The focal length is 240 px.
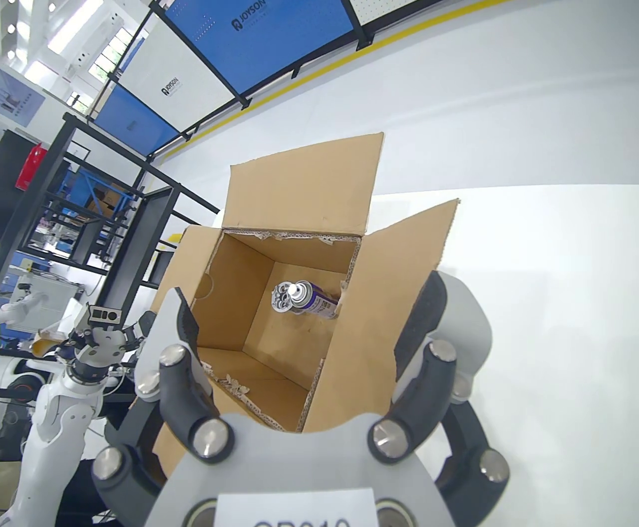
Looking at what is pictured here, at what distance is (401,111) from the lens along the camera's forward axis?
1.322m

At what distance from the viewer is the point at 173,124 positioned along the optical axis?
310.6cm

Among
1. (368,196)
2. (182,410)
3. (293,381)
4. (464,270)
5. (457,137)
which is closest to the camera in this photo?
(182,410)

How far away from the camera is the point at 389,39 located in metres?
1.639

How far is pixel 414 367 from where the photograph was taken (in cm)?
7.3

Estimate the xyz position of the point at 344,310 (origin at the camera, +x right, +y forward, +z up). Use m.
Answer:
(0.030, 0.248, -0.046)

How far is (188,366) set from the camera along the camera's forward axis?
77 mm

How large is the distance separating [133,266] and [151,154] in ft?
12.733

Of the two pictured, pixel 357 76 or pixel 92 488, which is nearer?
pixel 92 488

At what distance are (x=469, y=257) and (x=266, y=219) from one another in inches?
12.07

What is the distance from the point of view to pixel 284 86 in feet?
7.538

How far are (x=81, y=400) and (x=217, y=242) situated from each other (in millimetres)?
377

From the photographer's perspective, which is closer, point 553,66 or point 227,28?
point 553,66

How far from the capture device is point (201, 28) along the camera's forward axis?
1.913 meters

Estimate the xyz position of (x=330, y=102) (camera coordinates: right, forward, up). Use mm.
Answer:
(116, 1753, 1242)

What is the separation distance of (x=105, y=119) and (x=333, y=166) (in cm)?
436.5

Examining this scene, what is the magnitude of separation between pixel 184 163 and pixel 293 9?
2.165 metres

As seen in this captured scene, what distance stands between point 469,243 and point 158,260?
2298 millimetres

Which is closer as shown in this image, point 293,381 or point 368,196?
point 368,196

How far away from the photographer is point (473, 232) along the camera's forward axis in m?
0.349

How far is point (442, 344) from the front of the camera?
0.239ft

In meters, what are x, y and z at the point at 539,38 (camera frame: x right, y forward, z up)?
(1.114, 1.000, 1.144)

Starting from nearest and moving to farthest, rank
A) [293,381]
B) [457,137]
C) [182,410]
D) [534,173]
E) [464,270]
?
[182,410] → [464,270] → [293,381] → [534,173] → [457,137]
